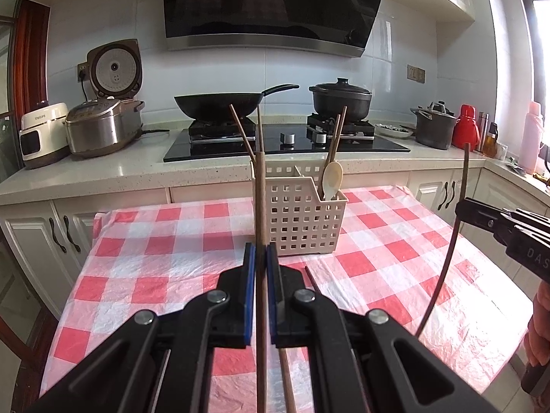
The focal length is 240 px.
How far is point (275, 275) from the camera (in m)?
0.092
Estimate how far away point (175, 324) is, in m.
0.066
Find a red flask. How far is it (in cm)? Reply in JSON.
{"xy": [460, 133], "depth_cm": 86.8}
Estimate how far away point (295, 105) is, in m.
1.105
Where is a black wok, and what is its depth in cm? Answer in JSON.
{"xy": [199, 107], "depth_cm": 67.8}
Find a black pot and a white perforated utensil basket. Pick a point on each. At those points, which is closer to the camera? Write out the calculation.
Black pot: at (337, 95), depth ≈ 74.3 cm
White perforated utensil basket: at (303, 224), depth ≈ 36.6 cm
Compare the depths: 36.6 < 74.3
Closer: white perforated utensil basket
